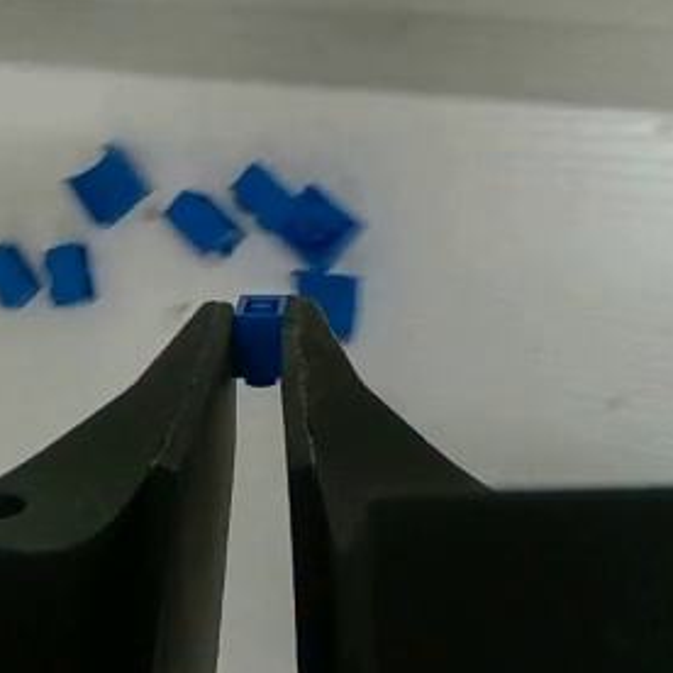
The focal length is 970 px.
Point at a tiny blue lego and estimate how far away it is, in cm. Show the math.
Position in the image: (108, 188)
Edges: (83, 209), (134, 164)
Size in the image = sqrt((134 - 83)**2 + (209 - 164)**2) = 68 px
Physical size ~ 1.8 cm
Distance = focal length * physical size / size in the image = 970 * 1.8 / 68 = 25.7 cm
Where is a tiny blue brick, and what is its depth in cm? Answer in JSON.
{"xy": [6, 269], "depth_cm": 26.3}
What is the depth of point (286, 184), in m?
0.245
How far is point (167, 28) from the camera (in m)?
0.261
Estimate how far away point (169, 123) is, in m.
0.258
